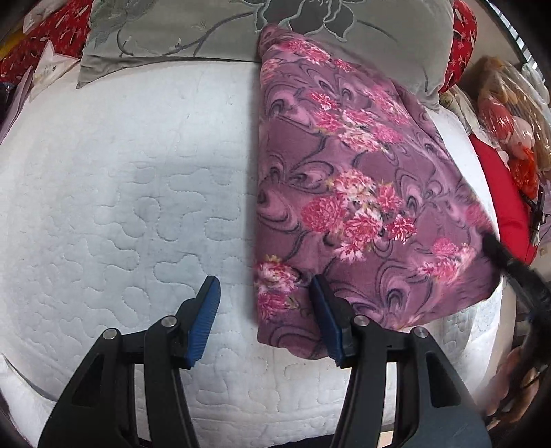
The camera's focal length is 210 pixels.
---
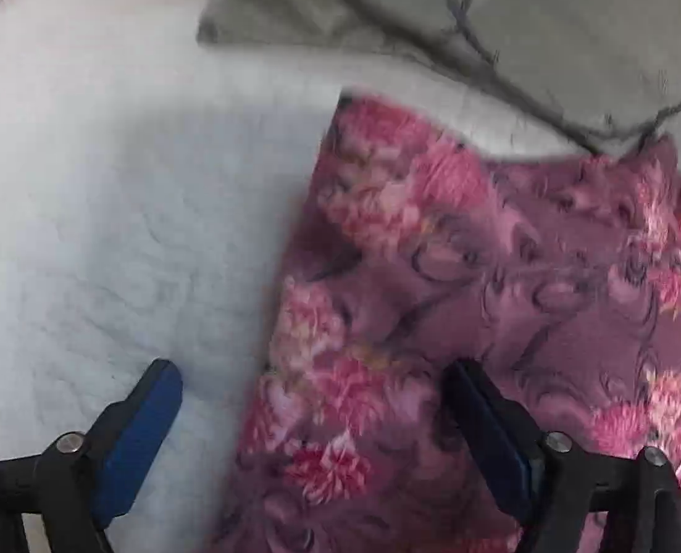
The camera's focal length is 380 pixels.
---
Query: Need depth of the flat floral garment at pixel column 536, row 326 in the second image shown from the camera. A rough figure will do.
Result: Looks like 0.11 m.
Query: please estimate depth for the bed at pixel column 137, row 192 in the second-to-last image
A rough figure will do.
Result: The bed at pixel column 137, row 192 in the second-to-last image sits about 0.13 m away.
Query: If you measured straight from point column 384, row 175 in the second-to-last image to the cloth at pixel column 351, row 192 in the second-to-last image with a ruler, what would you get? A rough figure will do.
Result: Around 0.03 m.
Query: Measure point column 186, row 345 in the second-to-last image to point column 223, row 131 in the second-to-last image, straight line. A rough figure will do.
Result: Somewhere around 0.16 m.
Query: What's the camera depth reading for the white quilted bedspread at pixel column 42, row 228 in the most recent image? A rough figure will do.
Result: Roughly 0.11 m from the viewpoint.
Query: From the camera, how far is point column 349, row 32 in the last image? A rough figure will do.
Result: It's 0.14 m away.
